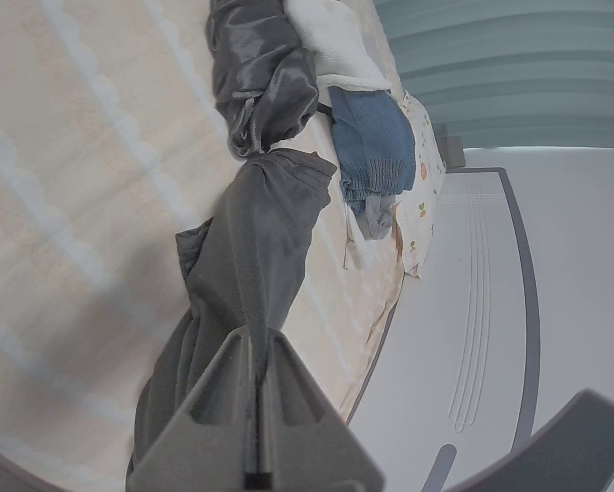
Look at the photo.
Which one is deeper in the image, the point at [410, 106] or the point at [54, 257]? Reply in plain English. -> My answer is the point at [410, 106].
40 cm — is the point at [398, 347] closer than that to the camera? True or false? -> False.
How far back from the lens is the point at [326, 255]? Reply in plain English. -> 37.3 cm or so.
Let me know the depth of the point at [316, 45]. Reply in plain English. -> 20.3 cm, roughly.
